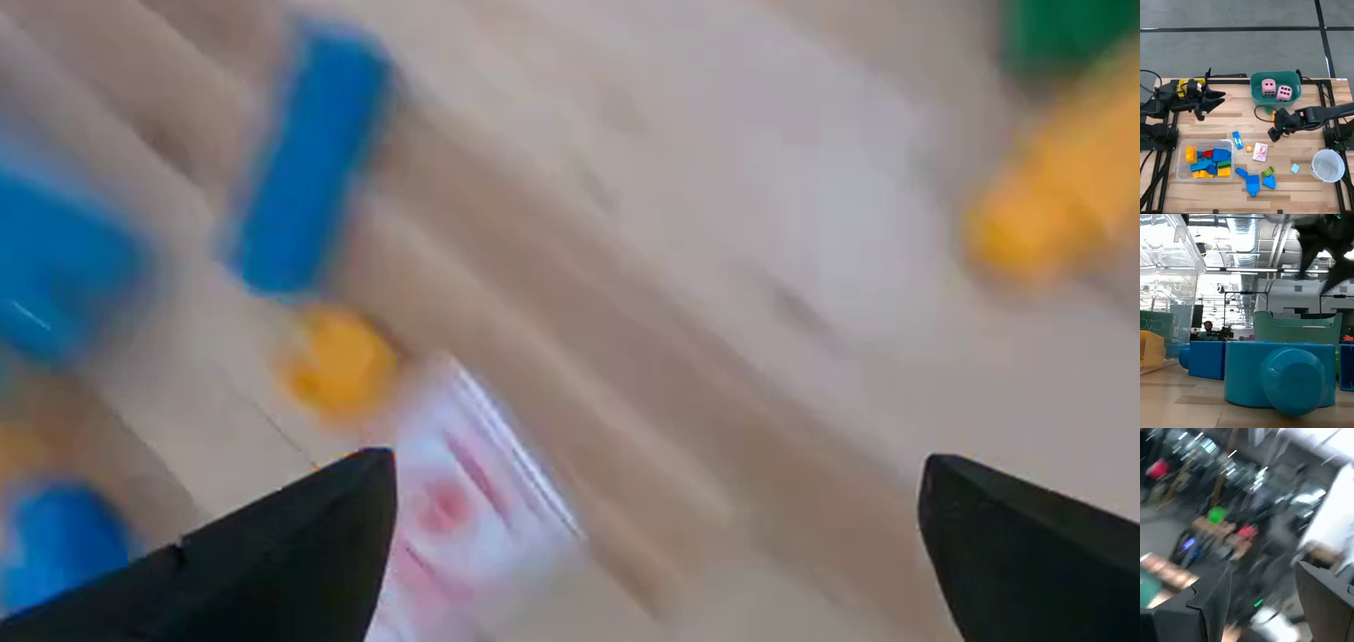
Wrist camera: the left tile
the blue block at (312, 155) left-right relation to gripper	left
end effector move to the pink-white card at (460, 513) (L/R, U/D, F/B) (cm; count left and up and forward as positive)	[5.1, -7.9, 11.6]
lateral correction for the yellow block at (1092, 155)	right
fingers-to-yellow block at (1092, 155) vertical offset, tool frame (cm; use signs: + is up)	3.3
